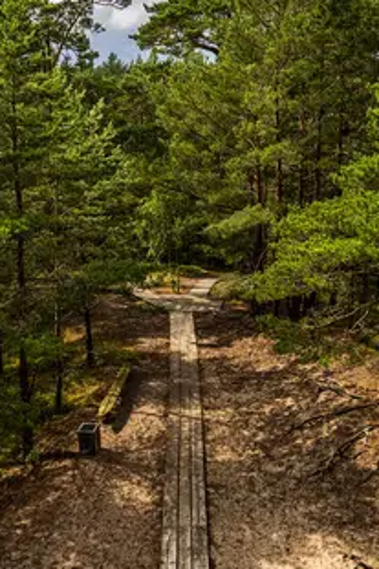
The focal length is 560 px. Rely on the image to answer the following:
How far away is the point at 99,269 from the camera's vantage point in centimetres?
1652

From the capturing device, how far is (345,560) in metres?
10.6

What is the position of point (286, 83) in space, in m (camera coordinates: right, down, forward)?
(3.09, -6.42, 17.38)

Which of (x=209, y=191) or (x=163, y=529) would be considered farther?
(x=209, y=191)

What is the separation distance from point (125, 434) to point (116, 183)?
9.01m

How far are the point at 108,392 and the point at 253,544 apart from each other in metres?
8.00

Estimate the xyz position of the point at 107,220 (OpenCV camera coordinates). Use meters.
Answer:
(-2.78, -2.20, 18.91)

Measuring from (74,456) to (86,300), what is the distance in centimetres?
517

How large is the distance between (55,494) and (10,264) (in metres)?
6.06

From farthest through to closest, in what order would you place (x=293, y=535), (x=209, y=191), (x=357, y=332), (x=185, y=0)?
(x=185, y=0), (x=209, y=191), (x=357, y=332), (x=293, y=535)

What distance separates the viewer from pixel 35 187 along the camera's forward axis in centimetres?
1531

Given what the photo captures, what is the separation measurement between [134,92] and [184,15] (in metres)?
5.85

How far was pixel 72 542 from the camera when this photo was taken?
11.7m

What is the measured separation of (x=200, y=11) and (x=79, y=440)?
23341 millimetres

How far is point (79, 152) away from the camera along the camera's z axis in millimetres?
17288

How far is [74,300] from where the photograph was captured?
53.7 ft

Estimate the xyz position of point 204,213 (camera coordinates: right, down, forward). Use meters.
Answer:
(0.64, -3.12, 23.97)

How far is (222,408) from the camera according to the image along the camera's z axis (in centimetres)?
1693

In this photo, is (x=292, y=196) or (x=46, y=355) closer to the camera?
(x=46, y=355)

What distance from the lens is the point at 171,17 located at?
29226 mm

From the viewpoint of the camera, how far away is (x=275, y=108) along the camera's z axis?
58.4ft

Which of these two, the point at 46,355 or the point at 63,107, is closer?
the point at 46,355

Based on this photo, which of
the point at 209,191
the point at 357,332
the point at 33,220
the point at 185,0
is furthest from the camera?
the point at 185,0
